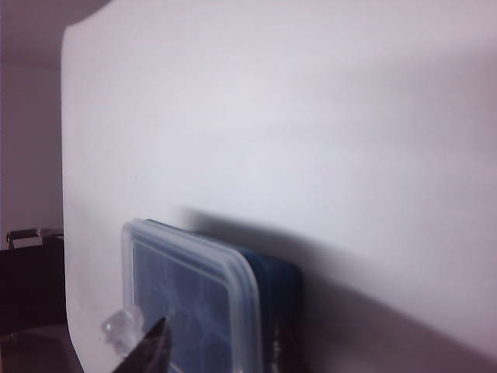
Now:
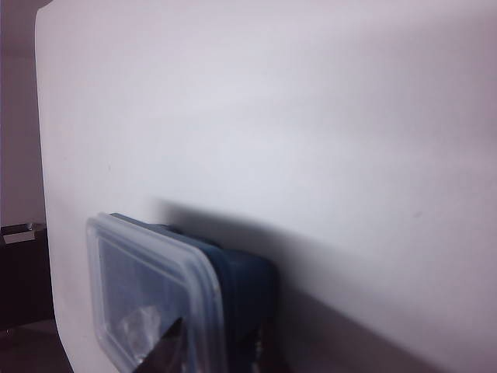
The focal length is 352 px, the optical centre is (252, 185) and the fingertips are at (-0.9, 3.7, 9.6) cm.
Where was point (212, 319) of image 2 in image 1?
[250, 314]
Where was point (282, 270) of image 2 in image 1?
[307, 274]
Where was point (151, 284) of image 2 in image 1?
[187, 282]
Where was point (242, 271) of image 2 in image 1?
[273, 273]
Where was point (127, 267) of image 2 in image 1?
[162, 267]
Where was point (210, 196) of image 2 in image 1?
[237, 206]
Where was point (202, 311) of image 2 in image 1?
[241, 306]
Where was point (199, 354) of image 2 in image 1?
[237, 347]
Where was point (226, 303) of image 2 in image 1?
[262, 300]
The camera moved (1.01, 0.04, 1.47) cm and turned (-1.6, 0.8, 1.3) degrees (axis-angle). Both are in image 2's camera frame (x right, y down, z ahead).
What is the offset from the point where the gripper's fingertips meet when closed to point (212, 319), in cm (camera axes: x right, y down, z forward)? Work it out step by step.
Same point in image 1: (250, 314)
Lens distortion: small
Without the rotation = (250, 314) rotated by (1.6, -0.8, -1.3) degrees = (248, 303)
Disparity in x = 248 - 212 = 36 px
Pixels from centre = 248 - 252 = -4 px
Depth = (focal length · move right - pixels from centre · move ahead) / disparity = (352 · 1.01 - (-4) · 1.47) / 36 = (355.52 - (-5.88)) / 36 = 361.4 / 36 = 10.0 cm
Right of the camera = (x - centre x) · depth / focal length = (212 - 252) · 10.0 / 352 = -1.1 cm
Down from the camera = (y - centre y) · depth / focal length = (319 - 185) · 10.0 / 352 = 3.8 cm
From the fingertips = (right, down, depth) - fingertips = (-1.1, 3.8, 10.0) - (-0.9, 3.7, 9.6) = (-0.2, 0.1, 0.4) cm
Would the fingertips close on that exact spot? yes
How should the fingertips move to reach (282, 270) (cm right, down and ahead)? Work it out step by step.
Same point in image 1: (307, 274)
Lens distortion: small
Without the rotation = (307, 274) rotated by (1.6, -0.8, -1.3) degrees = (304, 262)
Disparity in x = 304 - 282 = 22 px
Pixels from centre = 304 - 252 = 52 px
Depth = (focal length · move right - pixels from centre · move ahead) / disparity = (352 · 1.01 - 52 · 1.47) / 22 = (355.52 - 76.44) / 22 = 279.08 / 22 = 12.7 cm
Right of the camera = (x - centre x) · depth / focal length = (282 - 252) · 12.7 / 352 = 1.1 cm
Down from the camera = (y - centre y) · depth / focal length = (270 - 185) · 12.7 / 352 = 3.1 cm
From the fingertips = (right, down, depth) - fingertips = (1.1, 3.1, 12.7) - (-0.9, 3.7, 9.6) = (2.0, -0.6, 3.1) cm
Would the fingertips close on that exact spot? no
